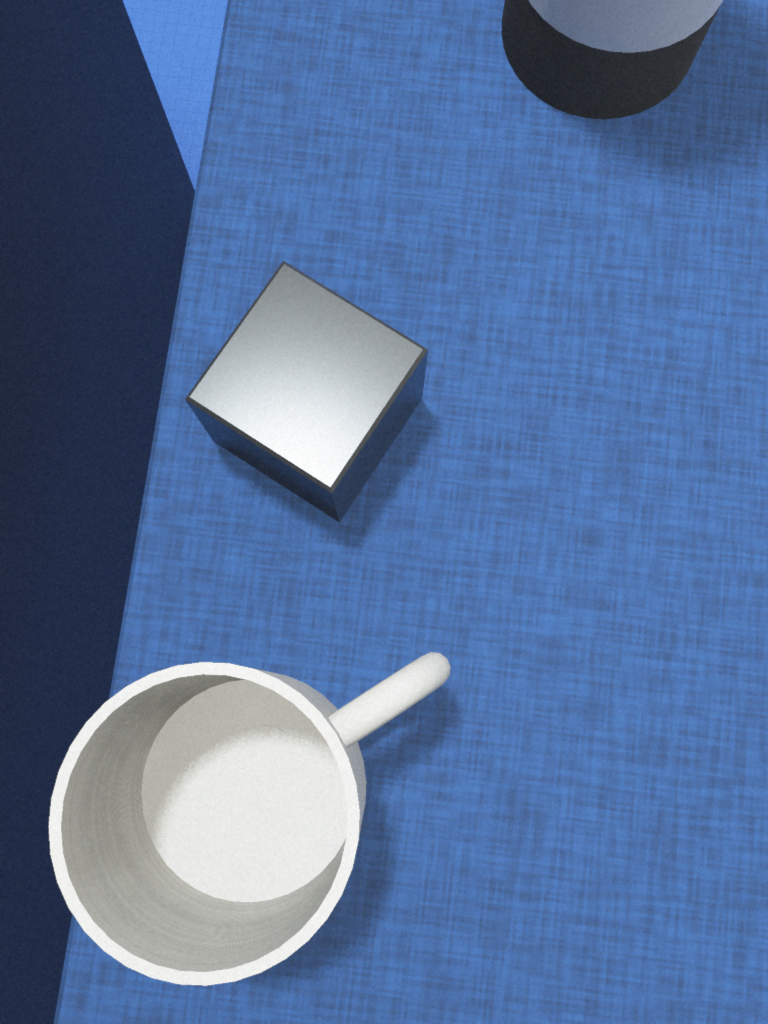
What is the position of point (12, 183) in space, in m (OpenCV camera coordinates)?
(-0.288, -0.255, 0.769)

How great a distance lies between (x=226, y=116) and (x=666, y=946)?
334 millimetres

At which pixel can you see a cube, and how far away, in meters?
(310, 390), 0.302 meters

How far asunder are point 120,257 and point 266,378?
0.820 metres

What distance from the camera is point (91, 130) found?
0.923 meters

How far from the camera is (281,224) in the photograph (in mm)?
370

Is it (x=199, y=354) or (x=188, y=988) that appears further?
(x=199, y=354)

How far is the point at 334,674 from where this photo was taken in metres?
0.340

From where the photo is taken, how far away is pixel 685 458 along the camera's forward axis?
0.354 metres

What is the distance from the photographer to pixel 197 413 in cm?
31.4

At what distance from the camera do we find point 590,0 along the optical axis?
319 mm

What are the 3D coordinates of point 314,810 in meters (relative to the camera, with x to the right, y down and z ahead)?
(-0.023, 0.099, 0.328)

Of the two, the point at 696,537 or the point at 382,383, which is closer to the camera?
the point at 382,383

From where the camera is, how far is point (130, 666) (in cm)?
34.1

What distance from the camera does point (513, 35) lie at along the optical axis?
367mm

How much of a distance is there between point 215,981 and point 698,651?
0.191 meters

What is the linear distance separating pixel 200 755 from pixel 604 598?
0.148m
